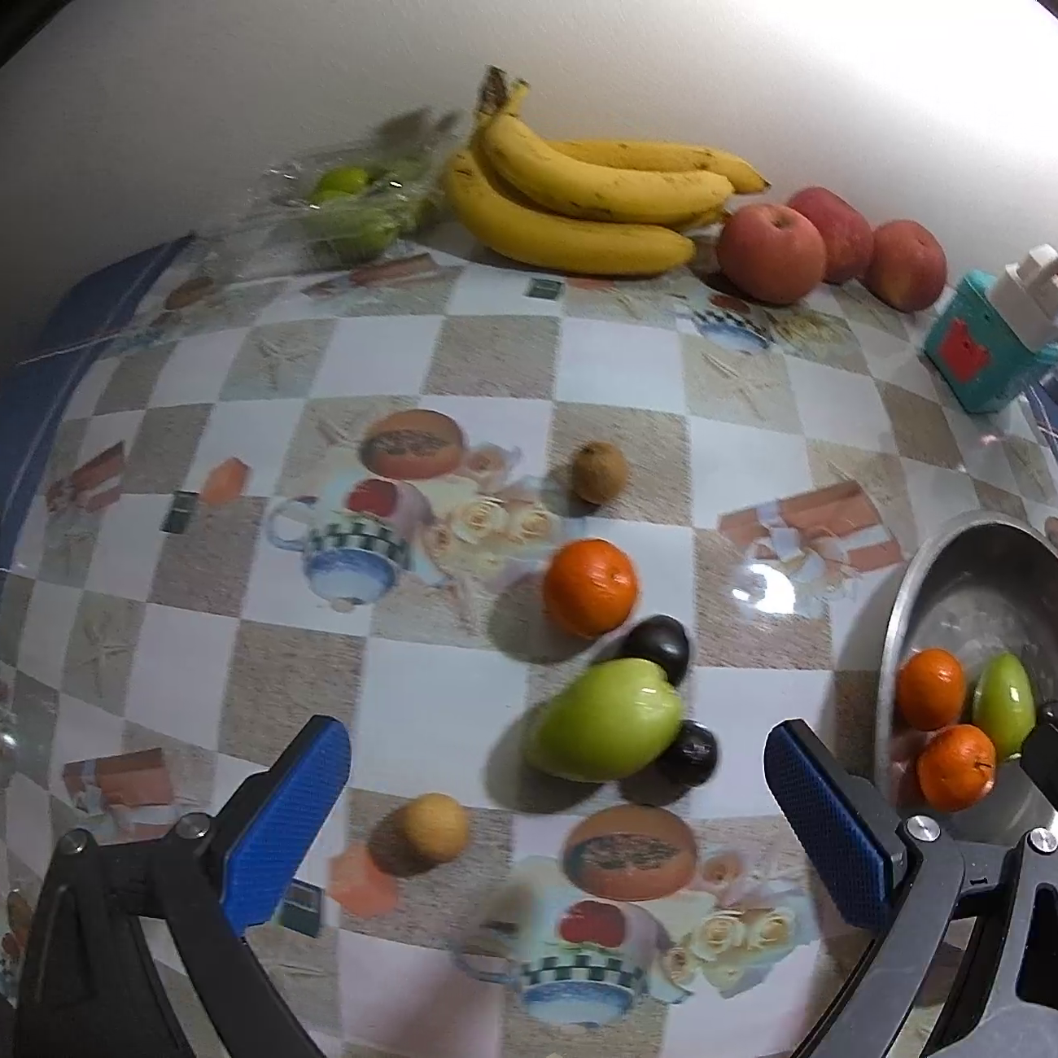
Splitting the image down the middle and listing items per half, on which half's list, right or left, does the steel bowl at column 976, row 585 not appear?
Left.
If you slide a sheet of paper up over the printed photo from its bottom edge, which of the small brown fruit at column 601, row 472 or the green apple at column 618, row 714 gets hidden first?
The green apple.
